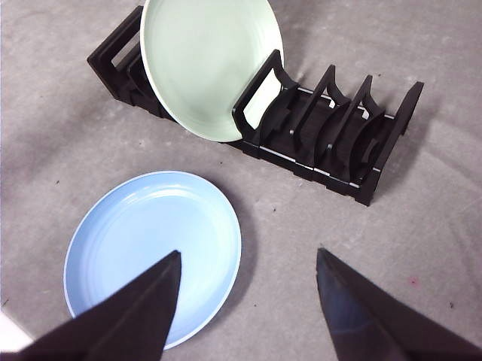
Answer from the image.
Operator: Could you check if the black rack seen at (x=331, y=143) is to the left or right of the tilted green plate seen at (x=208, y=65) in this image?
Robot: Right
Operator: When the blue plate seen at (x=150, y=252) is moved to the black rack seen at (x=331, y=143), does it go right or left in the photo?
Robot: Right
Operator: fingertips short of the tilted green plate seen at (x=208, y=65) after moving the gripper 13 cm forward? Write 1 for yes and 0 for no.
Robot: 1
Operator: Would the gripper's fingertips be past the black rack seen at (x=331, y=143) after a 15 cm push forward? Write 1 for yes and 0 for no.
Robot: 0
